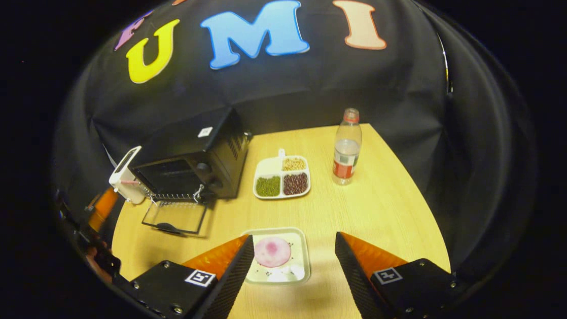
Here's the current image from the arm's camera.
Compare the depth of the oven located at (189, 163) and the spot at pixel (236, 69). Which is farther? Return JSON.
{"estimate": "spot at pixel (236, 69)"}
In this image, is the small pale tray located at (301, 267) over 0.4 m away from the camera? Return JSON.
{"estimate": false}
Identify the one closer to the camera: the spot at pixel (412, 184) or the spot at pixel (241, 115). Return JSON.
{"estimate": "spot at pixel (412, 184)"}
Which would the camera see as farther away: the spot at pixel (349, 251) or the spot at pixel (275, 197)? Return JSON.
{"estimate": "spot at pixel (275, 197)"}
